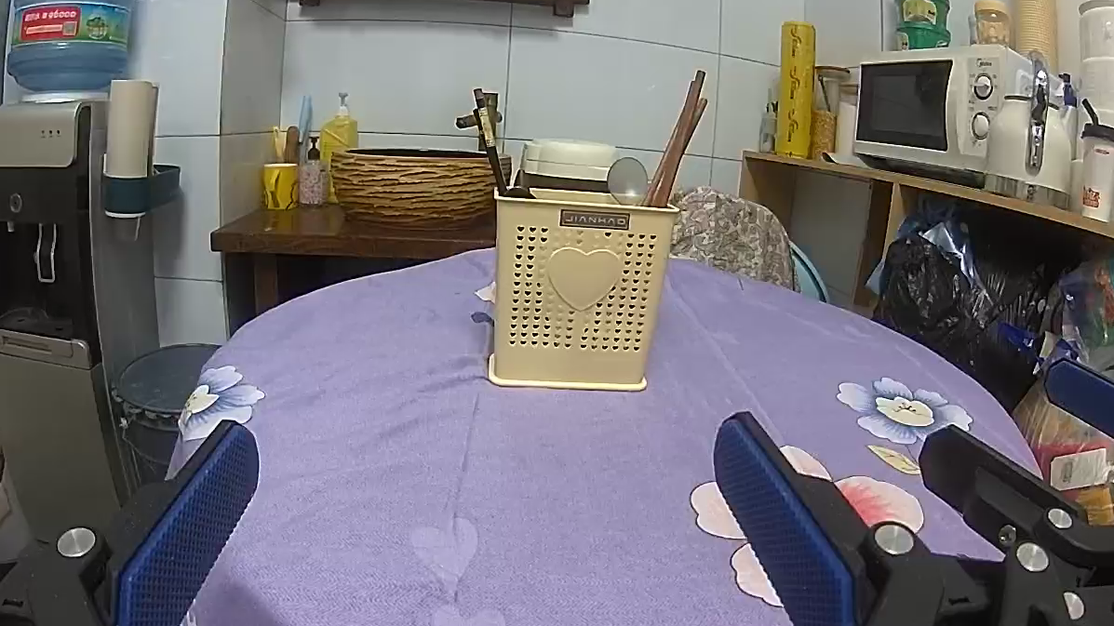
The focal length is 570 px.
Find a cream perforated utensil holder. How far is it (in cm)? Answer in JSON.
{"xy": [579, 261], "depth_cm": 42.5}
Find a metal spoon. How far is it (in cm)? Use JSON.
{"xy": [625, 178], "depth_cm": 46.7}
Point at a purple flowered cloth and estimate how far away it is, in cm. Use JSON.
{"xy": [481, 614], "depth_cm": 22.0}
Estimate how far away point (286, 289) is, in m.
1.084
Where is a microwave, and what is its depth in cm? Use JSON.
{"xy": [926, 106], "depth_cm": 85.8}
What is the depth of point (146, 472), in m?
0.868
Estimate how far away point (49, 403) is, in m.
0.811
